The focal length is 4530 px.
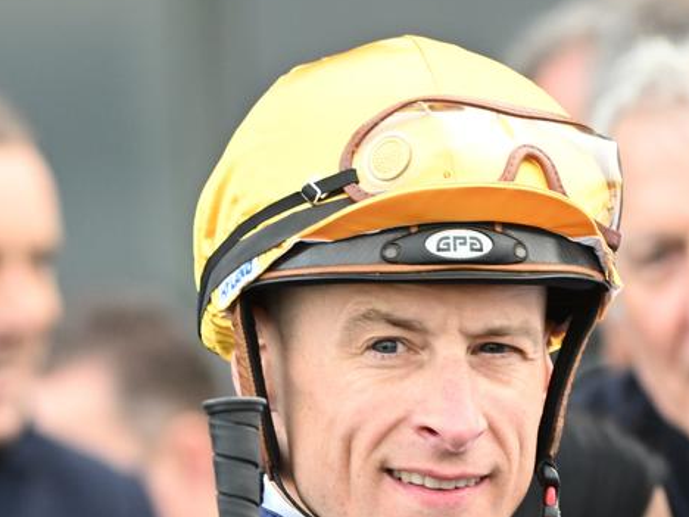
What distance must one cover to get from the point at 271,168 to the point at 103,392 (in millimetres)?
8361

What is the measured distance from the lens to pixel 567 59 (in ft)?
37.8

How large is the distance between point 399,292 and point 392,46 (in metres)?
0.58

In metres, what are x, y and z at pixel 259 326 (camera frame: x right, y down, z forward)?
(-0.11, 0.09, 6.11)

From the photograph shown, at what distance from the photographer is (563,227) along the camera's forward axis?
597 cm

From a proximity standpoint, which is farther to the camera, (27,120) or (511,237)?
(27,120)

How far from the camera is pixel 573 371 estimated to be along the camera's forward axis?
6348 mm

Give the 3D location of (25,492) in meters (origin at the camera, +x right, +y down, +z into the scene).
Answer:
(-0.83, 0.61, 11.86)

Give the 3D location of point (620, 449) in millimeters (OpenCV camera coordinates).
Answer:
(495, 343, 8128)

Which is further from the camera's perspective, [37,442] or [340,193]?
[37,442]

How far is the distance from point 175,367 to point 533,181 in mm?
8377

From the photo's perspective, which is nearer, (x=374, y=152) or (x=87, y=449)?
(x=374, y=152)

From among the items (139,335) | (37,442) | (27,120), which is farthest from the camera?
(27,120)

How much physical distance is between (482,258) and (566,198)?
0.69 ft

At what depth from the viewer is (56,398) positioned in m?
14.7

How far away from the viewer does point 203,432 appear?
1409 centimetres

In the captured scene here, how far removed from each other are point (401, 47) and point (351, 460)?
2.30ft

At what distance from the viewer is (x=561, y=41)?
465 inches

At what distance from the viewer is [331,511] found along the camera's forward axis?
19.4 ft

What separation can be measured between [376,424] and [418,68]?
0.59m

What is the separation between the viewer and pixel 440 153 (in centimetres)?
584

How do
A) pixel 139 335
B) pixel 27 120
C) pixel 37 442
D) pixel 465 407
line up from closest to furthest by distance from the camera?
pixel 465 407 → pixel 37 442 → pixel 139 335 → pixel 27 120

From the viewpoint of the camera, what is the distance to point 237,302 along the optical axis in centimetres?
599
